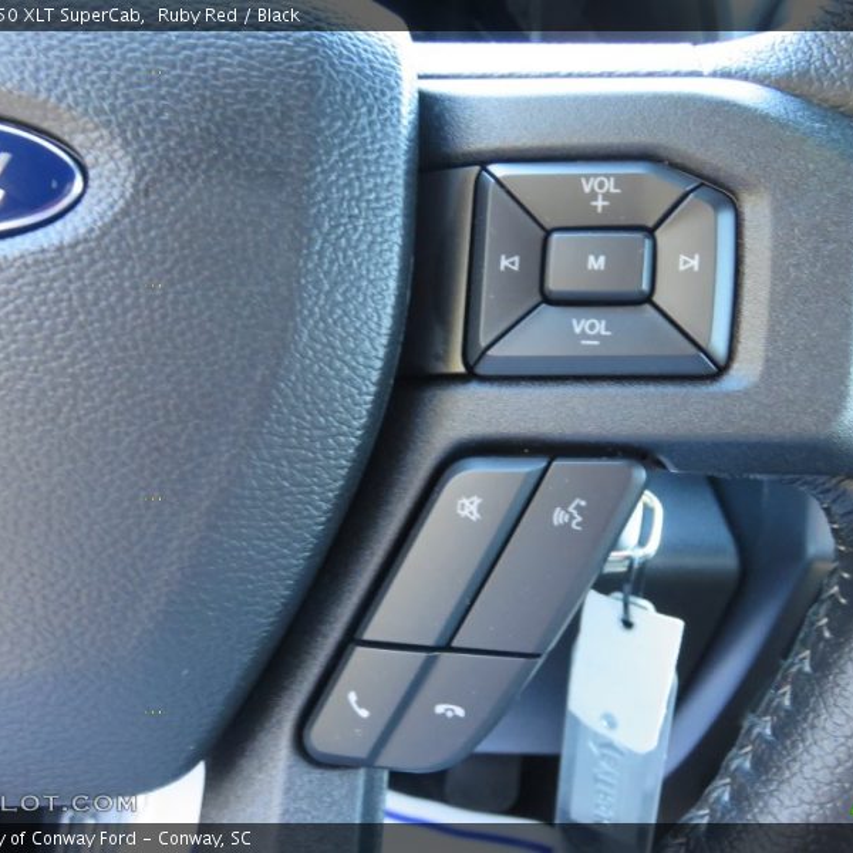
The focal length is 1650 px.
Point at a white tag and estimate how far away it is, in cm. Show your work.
Location: (617, 717)
Edge pixels: (617, 848), (631, 600)
Size in the image = √((631 - 617)² + (848 - 600)²) = 248 px
Physical size ≈ 4.9 cm
Distance from the camera = focal length × physical size / size in the image = 1650 × 4.9 / 248 = 32.6 cm
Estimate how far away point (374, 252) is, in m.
0.279
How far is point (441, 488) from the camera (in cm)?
29.2
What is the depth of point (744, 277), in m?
0.284
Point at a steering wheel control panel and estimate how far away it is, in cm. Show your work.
Location: (472, 609)
Edge pixels: (344, 762), (592, 461)
Size in the image = √((592 - 344)² + (762 - 461)²) = 390 px
Physical size ≈ 7.0 cm
Distance from the camera = focal length × physical size / size in the image = 1650 × 7.0 / 390 = 29.6 cm
